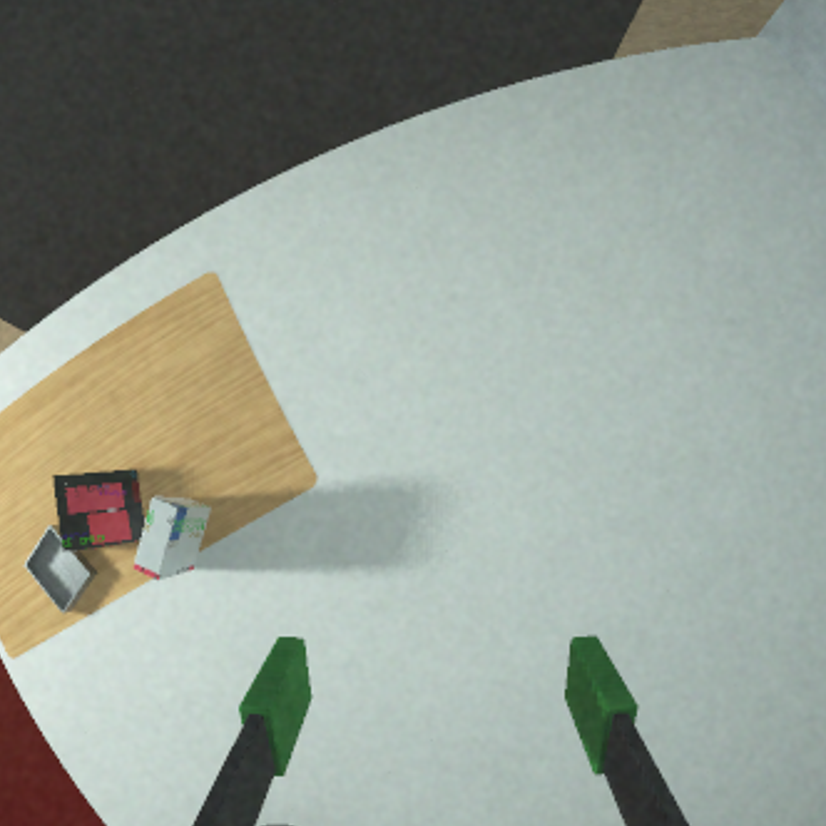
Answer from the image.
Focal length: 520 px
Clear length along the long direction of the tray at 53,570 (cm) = 6 cm
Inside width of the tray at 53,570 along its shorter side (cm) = 5 cm
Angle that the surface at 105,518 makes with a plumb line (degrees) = 48 deg
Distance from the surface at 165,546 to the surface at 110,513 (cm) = 10 cm
